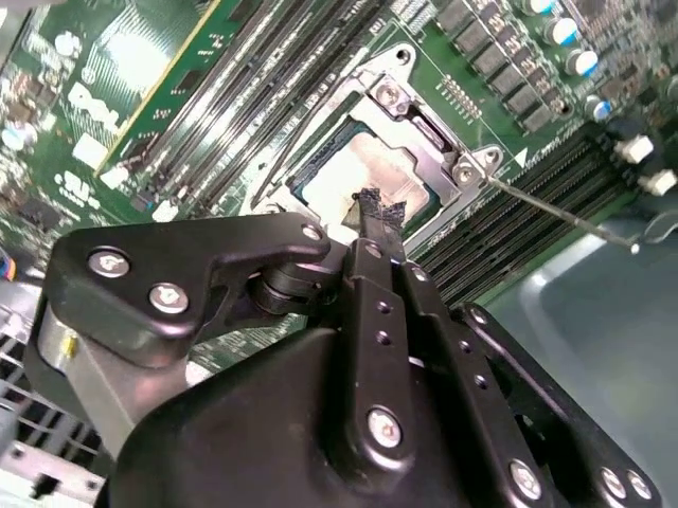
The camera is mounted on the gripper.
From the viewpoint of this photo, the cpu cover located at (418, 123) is 164 mm away.
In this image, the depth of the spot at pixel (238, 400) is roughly 63 mm.
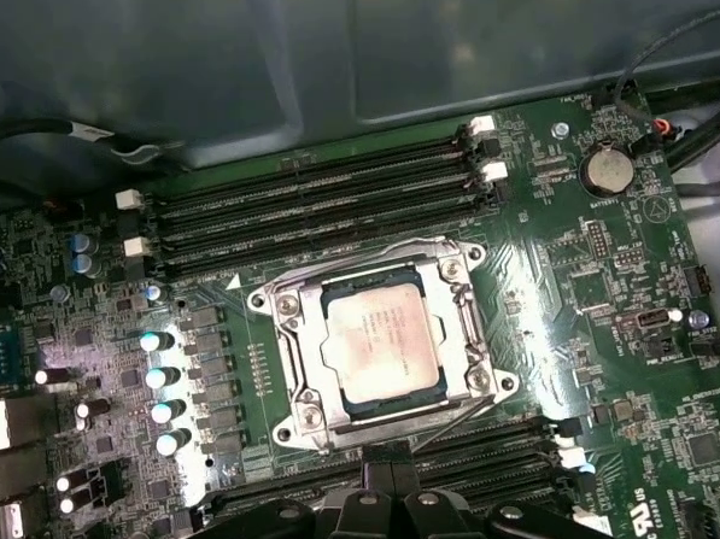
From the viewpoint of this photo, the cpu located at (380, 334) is 192 mm away.
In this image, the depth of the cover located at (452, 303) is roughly 196 mm.
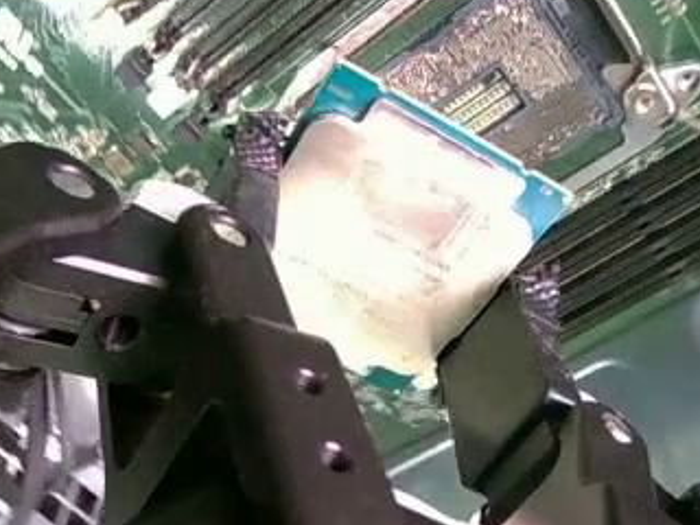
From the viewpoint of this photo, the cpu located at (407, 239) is 145 mm away.
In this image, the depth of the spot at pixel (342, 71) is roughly 135 mm.
